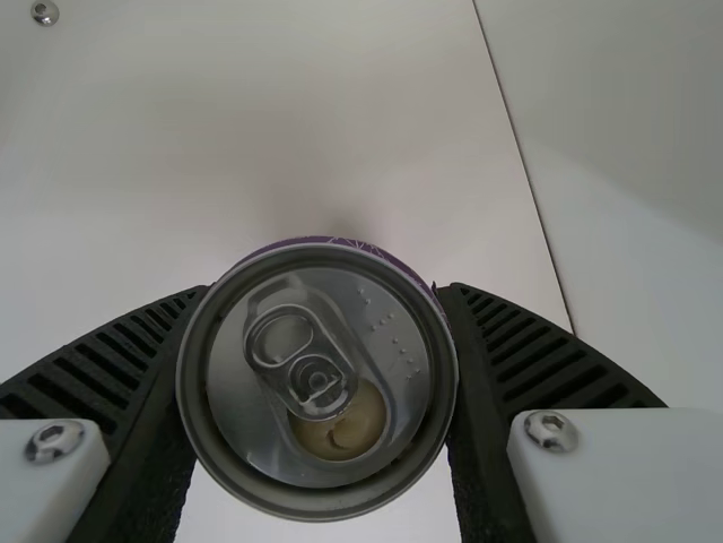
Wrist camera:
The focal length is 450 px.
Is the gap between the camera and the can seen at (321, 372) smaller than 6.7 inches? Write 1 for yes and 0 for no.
1
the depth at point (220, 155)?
~21.5 centimeters.
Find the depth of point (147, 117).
~21.3 centimeters.
